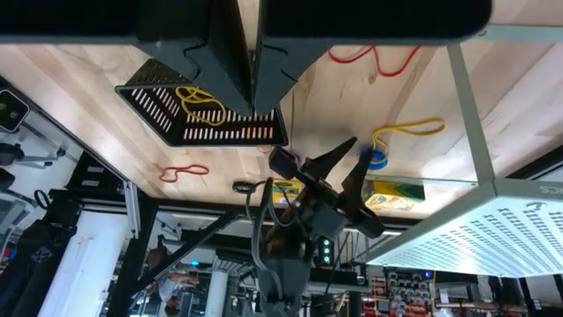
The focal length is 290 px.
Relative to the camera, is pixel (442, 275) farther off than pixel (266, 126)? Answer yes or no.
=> Yes.
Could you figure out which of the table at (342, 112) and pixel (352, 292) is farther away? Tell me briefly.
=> Pixel (352, 292) is the more distant one.
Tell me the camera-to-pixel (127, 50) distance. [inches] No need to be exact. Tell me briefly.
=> 12 inches, roughly.
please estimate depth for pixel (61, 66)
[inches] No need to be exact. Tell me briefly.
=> Approximately 13 inches.
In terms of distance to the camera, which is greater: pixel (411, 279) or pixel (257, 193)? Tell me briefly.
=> I think pixel (411, 279).
